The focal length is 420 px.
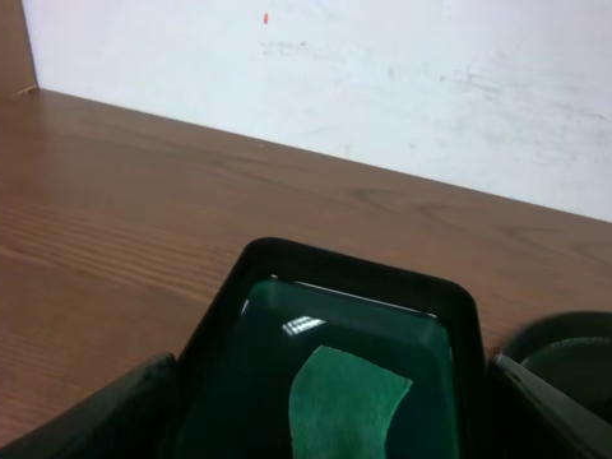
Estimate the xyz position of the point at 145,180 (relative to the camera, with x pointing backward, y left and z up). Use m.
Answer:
(-0.480, 0.180, 0.056)

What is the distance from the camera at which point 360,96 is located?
0.555 metres

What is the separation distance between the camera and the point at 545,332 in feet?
1.115

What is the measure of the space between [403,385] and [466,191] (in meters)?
0.398

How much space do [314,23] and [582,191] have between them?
17.05 inches

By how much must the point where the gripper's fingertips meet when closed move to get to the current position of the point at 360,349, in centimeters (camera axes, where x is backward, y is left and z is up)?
(-21.8, -3.6, -5.8)

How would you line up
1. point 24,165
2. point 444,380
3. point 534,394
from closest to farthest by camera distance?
point 534,394 < point 444,380 < point 24,165

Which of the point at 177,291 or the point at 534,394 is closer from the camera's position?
the point at 534,394

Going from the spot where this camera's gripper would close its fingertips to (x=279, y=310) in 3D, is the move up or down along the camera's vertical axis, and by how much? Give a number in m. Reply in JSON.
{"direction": "down", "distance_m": 0.031}

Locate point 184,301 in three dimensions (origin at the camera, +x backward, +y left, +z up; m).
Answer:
(-0.334, 0.096, -0.057)

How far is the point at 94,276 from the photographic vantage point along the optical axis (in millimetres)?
344

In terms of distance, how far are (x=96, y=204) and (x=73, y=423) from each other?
16.06 inches

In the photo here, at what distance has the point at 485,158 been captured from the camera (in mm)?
563

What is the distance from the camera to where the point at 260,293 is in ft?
1.147

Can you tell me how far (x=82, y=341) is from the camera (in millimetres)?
291

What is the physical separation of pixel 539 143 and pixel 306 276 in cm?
39.2

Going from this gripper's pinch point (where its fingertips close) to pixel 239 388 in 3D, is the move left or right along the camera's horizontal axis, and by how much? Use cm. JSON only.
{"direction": "left", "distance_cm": 4.8}

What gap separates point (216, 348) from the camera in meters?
0.293

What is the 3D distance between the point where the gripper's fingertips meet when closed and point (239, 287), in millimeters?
247

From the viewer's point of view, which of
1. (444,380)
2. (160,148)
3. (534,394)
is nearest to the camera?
(534,394)

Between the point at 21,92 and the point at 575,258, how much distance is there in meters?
0.800

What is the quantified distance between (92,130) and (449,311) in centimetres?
50.8

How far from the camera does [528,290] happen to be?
410 millimetres

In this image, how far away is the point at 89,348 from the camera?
0.287 meters

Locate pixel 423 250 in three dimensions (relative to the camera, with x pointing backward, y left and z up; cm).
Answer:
(-44.3, -12.8, -2.3)

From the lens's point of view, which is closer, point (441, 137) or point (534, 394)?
point (534, 394)

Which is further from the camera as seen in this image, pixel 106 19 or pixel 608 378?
pixel 106 19
